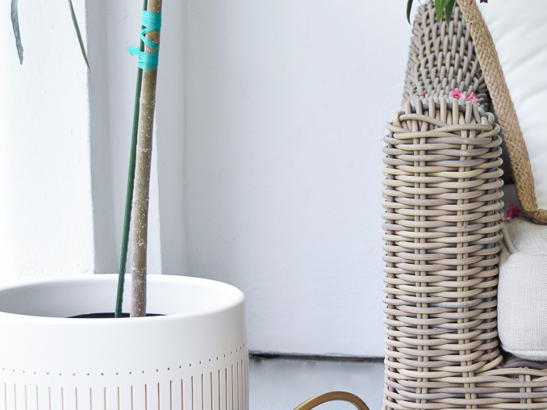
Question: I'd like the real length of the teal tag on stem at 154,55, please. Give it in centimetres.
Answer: 8 cm

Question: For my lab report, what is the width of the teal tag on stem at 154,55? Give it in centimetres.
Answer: 4 cm

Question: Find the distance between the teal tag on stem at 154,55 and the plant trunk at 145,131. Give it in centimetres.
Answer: 10 cm

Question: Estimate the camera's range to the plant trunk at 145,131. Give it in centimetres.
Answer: 159 cm

